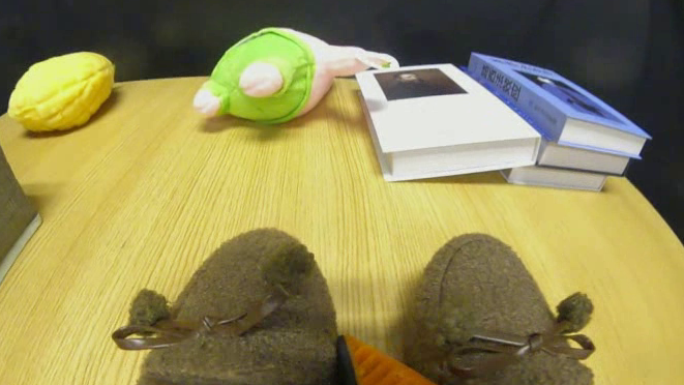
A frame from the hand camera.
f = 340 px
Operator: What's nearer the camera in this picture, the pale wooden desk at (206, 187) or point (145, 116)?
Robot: pale wooden desk at (206, 187)
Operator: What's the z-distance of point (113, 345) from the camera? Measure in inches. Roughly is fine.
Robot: 6
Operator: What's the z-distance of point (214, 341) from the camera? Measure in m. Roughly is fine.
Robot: 0.10
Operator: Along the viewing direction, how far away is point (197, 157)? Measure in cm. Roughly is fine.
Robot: 33
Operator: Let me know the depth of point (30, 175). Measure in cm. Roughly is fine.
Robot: 28
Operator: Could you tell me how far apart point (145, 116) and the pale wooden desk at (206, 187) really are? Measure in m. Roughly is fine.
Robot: 0.25
